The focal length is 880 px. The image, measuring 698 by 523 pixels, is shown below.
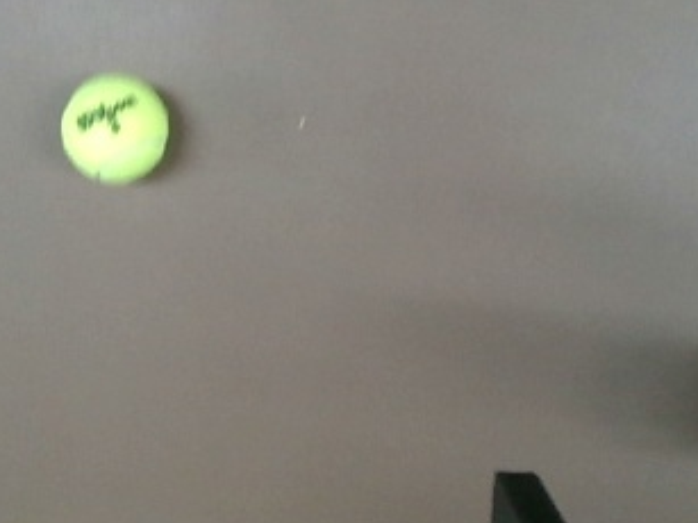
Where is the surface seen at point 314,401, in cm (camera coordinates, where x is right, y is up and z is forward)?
(-2.6, -9.8, 63.9)

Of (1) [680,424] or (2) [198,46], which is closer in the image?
(2) [198,46]

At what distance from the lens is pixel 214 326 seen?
0.628 metres

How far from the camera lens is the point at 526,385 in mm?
641

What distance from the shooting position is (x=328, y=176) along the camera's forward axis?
2.002ft

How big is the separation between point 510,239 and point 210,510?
291 millimetres

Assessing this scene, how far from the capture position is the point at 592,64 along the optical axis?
0.601 m

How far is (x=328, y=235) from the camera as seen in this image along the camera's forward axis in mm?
618

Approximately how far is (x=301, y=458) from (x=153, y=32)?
0.319 m

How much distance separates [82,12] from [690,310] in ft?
1.541

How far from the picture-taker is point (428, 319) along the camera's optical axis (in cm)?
63.0

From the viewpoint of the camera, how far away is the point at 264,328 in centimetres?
62.9

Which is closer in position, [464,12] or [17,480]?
[464,12]

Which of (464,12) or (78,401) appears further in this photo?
(78,401)

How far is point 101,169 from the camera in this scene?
1.839 feet

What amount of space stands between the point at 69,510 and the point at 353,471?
0.691 ft

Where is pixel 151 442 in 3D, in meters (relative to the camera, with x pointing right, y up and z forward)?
(-0.144, -0.130, 0.642)

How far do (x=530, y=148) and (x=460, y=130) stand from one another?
0.164 ft

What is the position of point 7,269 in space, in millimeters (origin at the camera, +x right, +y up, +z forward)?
(-244, -6, 617)

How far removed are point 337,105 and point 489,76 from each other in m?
0.106

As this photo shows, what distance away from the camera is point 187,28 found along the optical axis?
1.934ft
